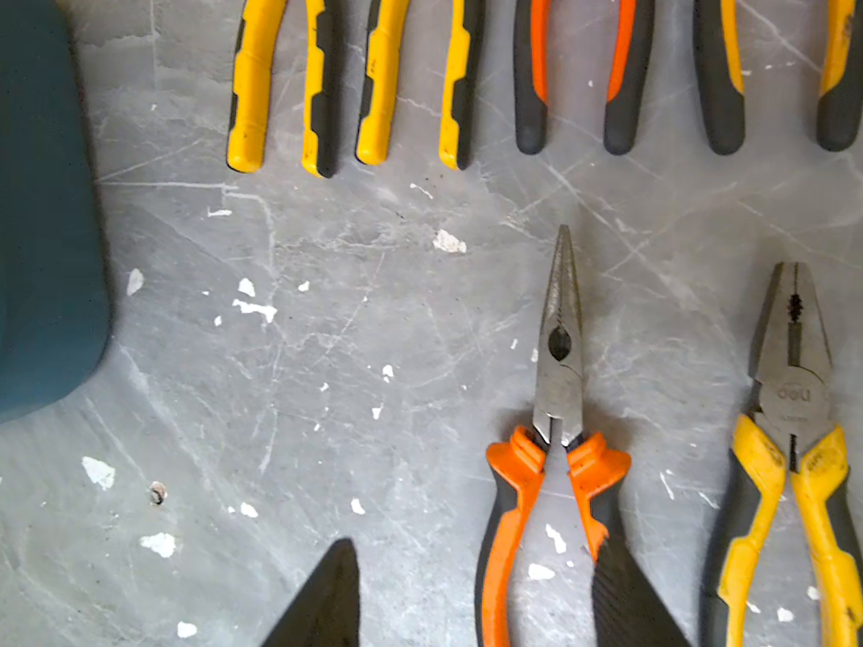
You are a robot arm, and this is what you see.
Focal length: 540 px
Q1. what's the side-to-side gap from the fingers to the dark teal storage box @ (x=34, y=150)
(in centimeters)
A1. left by 19.8 centimeters

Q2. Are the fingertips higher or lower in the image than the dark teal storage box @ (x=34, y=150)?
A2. lower

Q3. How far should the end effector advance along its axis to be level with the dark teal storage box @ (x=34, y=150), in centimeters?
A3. 17.8 centimeters

